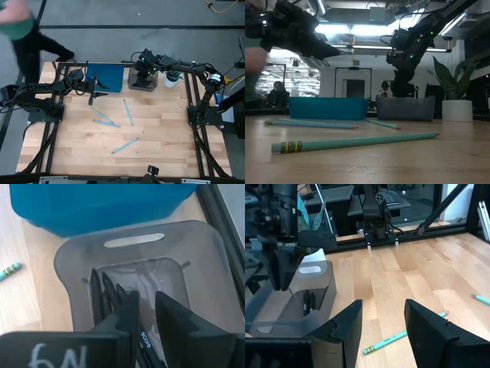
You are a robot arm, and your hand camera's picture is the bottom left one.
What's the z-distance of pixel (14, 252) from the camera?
8.5 inches.
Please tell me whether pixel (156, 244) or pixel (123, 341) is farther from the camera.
Pixel (156, 244).
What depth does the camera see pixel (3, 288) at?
8.2 inches.
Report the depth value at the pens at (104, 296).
7.9 inches.
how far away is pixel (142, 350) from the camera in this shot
7.2 inches.
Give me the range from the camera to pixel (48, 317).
7.9 inches.
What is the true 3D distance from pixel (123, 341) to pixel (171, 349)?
1.7 inches.
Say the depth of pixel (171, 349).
3.0 inches.
